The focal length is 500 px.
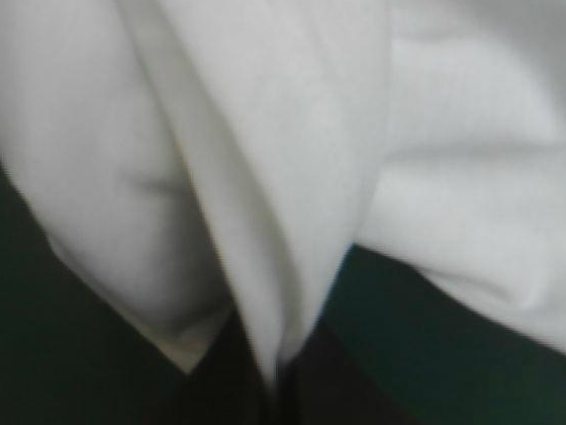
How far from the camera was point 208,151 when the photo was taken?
9.4 cm

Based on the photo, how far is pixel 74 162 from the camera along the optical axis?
0.097 m

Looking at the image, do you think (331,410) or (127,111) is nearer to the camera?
(331,410)

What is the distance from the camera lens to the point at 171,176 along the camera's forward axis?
98 mm

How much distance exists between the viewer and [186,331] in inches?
4.46

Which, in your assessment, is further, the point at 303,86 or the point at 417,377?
the point at 417,377

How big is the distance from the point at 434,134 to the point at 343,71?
0.023 m

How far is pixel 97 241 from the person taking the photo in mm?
102

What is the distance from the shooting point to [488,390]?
123 millimetres

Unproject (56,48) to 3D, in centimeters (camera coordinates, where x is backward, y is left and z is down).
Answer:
(-9.1, 4.2, -3.0)

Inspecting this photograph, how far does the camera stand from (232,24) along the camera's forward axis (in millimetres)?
88

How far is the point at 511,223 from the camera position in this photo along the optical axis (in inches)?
4.22

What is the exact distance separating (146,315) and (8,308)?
33 millimetres

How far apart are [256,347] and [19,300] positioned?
60 mm

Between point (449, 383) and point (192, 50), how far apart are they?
9.5 centimetres

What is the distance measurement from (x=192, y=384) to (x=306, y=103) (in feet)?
0.171

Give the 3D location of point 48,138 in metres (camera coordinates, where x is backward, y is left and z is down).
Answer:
(-0.095, 0.045, -0.014)

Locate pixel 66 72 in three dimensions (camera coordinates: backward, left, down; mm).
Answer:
(-92, 40, -26)

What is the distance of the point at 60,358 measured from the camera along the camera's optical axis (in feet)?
0.393

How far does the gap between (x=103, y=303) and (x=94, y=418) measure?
3.3 centimetres
